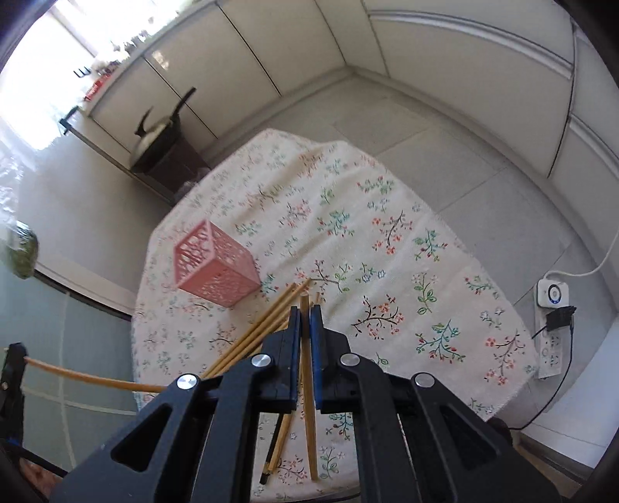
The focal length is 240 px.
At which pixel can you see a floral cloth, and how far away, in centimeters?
(387,252), 27.0 centimeters

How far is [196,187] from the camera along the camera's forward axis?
53.5cm

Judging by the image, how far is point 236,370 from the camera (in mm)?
72

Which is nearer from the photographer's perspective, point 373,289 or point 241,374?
point 241,374

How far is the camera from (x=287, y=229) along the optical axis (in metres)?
0.354

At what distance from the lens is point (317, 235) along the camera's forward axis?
32.3 centimetres

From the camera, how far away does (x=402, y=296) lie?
9.48 inches

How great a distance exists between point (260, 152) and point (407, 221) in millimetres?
354

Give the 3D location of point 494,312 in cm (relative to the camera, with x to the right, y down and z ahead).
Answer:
(19.4, 5.9, 18.4)

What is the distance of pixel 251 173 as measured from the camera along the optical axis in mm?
452

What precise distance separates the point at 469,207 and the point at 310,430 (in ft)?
1.983

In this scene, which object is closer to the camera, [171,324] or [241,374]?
[241,374]

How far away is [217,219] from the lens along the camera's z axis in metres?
0.433

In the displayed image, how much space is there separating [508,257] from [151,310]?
808 mm

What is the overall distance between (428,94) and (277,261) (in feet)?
2.719

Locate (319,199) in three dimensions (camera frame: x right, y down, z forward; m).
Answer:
(0.021, -0.084, 0.346)

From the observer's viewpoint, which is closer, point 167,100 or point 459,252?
point 459,252

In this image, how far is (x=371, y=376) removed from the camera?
7.1 cm
